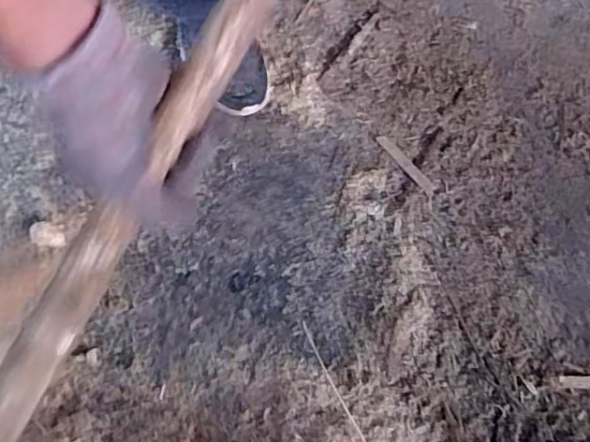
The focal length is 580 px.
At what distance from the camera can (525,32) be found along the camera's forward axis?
32.31 inches

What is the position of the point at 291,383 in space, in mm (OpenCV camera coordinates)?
(-4, 203, 731)

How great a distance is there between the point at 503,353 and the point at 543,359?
51 millimetres

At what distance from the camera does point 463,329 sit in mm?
740

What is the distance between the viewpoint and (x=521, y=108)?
80.5 centimetres

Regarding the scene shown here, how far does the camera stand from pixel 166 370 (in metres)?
0.754

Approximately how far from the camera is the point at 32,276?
77.8cm

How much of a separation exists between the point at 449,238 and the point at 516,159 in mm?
144

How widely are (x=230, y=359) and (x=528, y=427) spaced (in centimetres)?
38.0

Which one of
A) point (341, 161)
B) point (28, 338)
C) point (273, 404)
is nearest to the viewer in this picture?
point (28, 338)

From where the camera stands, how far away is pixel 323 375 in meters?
0.732

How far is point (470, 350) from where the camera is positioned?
733mm

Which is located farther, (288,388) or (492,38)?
(492,38)

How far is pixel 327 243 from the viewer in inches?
30.66

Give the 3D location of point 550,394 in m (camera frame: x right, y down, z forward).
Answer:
(0.319, 0.217, 0.717)

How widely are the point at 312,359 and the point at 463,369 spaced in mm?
190

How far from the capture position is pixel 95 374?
753 mm

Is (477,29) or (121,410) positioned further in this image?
(477,29)

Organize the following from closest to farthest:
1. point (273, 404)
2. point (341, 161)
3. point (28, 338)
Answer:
1. point (28, 338)
2. point (273, 404)
3. point (341, 161)

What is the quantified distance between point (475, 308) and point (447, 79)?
320 millimetres

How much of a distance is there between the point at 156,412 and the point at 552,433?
1.602 feet

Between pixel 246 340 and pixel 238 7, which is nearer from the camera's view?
pixel 238 7

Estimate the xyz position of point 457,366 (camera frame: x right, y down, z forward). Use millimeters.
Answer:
(205, 184, 728)
